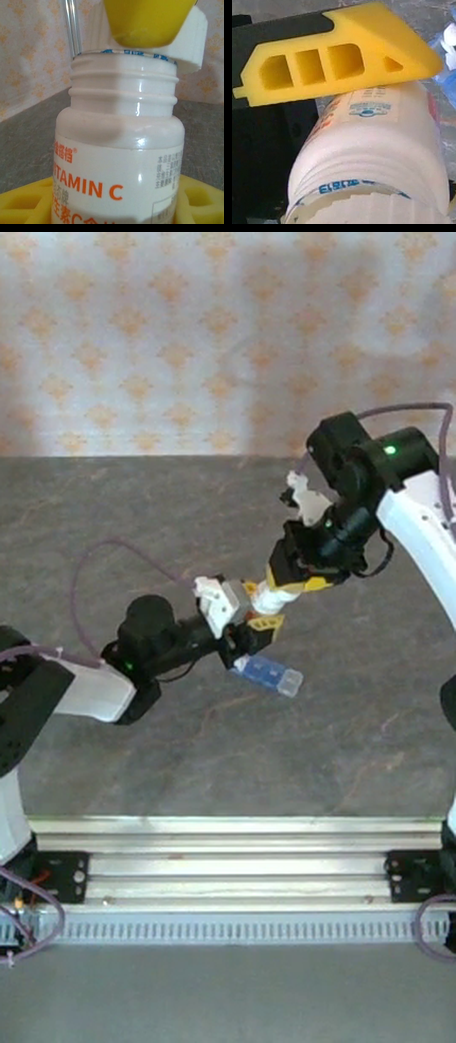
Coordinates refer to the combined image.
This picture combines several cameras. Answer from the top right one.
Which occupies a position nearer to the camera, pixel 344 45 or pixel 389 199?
pixel 389 199

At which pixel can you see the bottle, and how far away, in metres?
(369, 148), 0.102 metres

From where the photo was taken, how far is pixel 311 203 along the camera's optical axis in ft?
0.297

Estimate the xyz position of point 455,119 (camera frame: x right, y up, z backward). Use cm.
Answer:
(8.5, -0.6, -30.8)

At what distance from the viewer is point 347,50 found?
13.5 centimetres

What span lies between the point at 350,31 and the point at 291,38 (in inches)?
0.74

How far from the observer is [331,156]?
10.2cm

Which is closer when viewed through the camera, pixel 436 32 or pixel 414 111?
pixel 414 111

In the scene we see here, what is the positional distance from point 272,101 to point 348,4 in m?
0.212

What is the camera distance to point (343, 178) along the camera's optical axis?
9.2cm

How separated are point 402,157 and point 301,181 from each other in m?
0.026

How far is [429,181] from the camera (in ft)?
0.332

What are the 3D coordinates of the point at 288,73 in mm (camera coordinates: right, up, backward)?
(-18, 13, -143)

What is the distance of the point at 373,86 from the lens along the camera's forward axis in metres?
0.132

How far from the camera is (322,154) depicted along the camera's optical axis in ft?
0.343

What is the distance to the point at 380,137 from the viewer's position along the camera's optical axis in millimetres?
104

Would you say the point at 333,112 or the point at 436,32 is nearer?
the point at 333,112

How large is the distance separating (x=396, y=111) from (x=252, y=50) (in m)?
0.051
